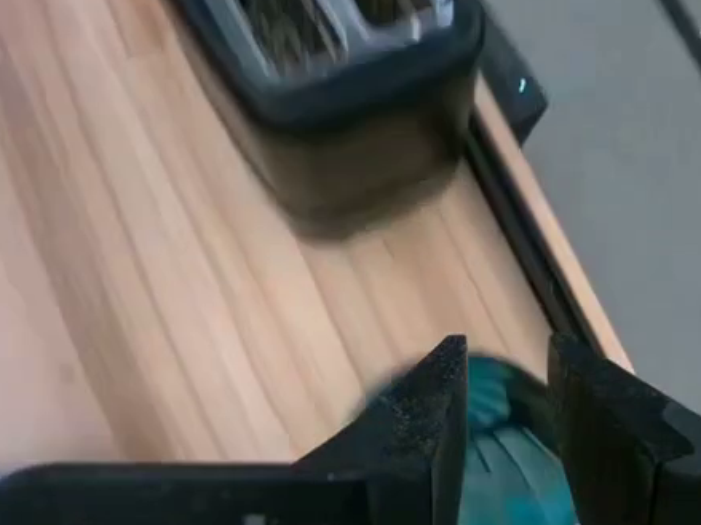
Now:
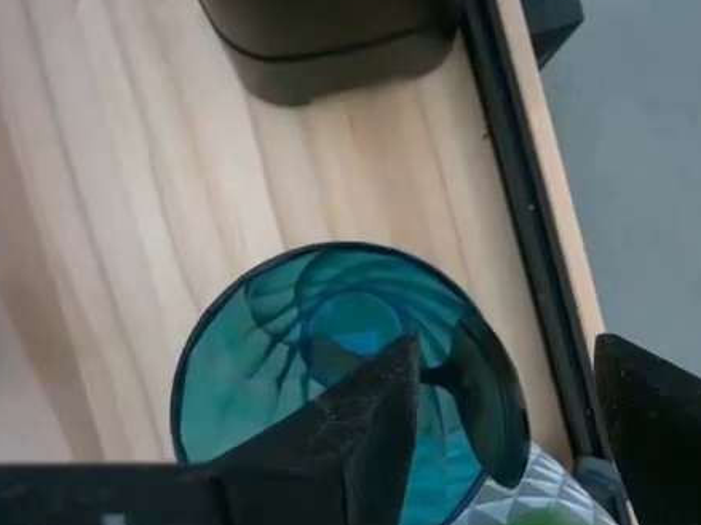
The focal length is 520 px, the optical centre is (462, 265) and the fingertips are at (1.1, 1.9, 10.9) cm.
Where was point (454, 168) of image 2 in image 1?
[479, 268]
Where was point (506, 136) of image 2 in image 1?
[517, 229]
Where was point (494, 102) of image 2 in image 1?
[501, 205]
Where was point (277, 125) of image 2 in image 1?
[327, 261]
